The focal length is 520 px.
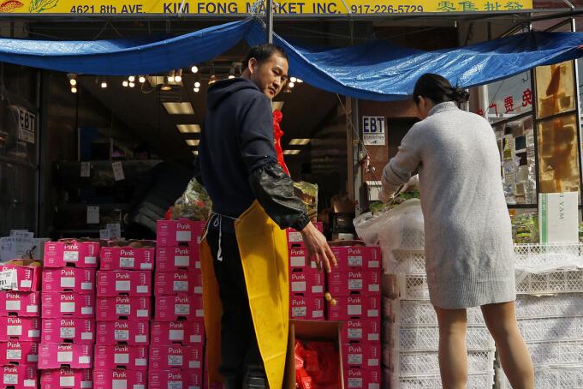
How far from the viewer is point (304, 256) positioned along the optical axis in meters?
3.47

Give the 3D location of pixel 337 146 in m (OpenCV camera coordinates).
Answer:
(0.78, -0.83, 9.03)

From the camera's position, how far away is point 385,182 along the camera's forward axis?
125 inches

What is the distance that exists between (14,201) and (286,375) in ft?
20.0

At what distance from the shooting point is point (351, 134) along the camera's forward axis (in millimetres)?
7907

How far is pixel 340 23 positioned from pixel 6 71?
15.9 feet

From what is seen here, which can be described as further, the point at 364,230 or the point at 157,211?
the point at 157,211

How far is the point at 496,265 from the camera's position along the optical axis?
2.83m

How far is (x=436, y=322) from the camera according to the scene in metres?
3.35

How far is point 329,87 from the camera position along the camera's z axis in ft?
16.5

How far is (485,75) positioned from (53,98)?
6.53 m

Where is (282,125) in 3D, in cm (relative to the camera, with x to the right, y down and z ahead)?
(-21, -152, 1138)

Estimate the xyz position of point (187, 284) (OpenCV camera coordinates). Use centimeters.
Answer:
(-69, 59, 341)

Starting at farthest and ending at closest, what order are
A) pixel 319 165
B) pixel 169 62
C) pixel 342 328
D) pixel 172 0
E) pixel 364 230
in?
1. pixel 319 165
2. pixel 172 0
3. pixel 169 62
4. pixel 364 230
5. pixel 342 328

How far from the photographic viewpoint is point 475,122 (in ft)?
9.80

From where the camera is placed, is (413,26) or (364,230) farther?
(413,26)

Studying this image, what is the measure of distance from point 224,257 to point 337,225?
182 inches

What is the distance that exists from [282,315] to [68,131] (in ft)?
24.2

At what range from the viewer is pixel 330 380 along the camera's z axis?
3151 millimetres

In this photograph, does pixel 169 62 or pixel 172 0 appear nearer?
pixel 169 62

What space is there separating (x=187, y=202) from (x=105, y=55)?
2.01 m

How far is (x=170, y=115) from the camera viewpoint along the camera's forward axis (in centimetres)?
1104

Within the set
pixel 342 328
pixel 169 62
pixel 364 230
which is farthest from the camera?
pixel 169 62
